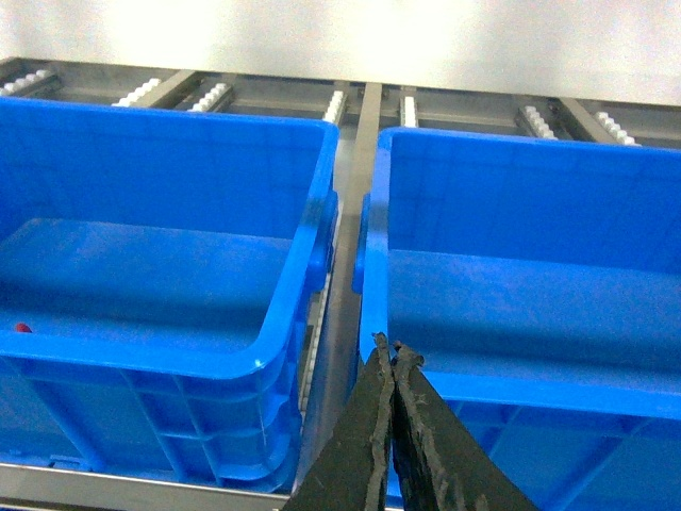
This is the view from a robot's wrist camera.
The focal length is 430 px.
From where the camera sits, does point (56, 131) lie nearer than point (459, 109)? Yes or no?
Yes
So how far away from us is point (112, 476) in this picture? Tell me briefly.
Along the camera's viewing axis, point (112, 476) is 0.304 metres out.
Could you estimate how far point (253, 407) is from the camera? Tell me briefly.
The z-distance from the camera to point (253, 407) is 0.245 metres.
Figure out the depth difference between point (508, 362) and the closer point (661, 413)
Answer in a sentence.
Point (508, 362) sits deeper in the scene than point (661, 413), by 0.231 metres.
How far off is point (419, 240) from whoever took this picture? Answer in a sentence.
The distance from the camera to point (419, 240) comes out to 0.524 metres.
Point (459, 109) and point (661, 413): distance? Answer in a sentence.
The vector from point (459, 109) to point (661, 413) has a length of 0.963 metres.
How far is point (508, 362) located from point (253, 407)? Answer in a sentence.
The segment joining point (508, 362) and point (253, 407) has a length of 0.283 metres.
